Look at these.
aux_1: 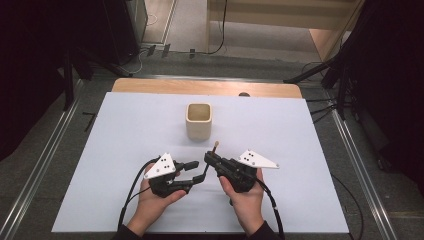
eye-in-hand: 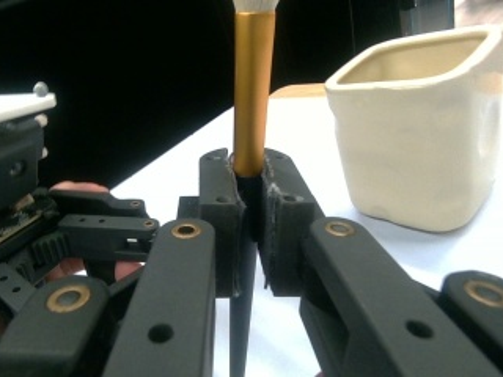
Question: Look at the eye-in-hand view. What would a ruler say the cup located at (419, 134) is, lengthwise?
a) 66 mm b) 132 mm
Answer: b)

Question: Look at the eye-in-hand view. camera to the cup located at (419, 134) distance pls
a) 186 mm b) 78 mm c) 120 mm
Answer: a)

